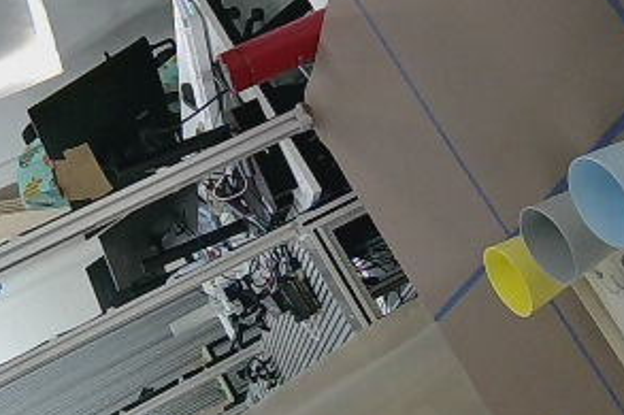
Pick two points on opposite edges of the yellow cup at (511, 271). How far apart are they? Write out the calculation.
Real size: about 7.8 cm
Opposite edges: (491, 248), (542, 305)
Size in pixels = sqrt((542 - 491)^2 + (305 - 248)^2) = 76 px
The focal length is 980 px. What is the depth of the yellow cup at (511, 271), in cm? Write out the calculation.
Distance = focal length * real size / size in pixels = 980 * 7.8 / 76 = 100.6 cm
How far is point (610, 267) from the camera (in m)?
0.946
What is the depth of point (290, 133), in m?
1.587
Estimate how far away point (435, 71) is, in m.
1.099
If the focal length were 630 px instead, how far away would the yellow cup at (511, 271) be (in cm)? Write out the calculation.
Distance = focal length * real size / size in pixels = 630 * 7.8 / 76 = 64.7 cm
